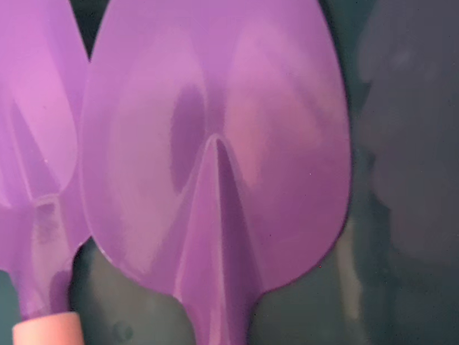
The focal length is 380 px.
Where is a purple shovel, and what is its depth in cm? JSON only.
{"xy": [218, 136], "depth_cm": 9.7}
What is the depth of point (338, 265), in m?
0.101
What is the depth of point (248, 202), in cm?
10.0
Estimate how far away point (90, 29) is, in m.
0.114
